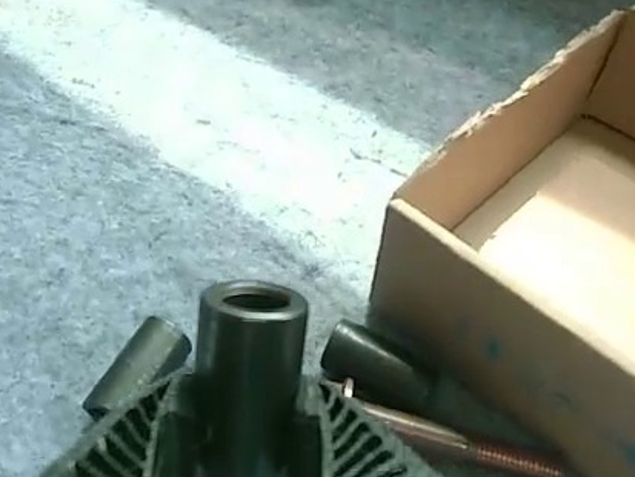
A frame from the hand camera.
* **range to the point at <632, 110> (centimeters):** 30.0
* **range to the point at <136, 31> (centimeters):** 34.4
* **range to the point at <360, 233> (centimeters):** 26.6
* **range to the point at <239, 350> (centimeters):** 11.1
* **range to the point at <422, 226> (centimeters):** 19.9
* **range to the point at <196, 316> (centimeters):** 23.5
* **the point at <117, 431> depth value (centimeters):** 10.5
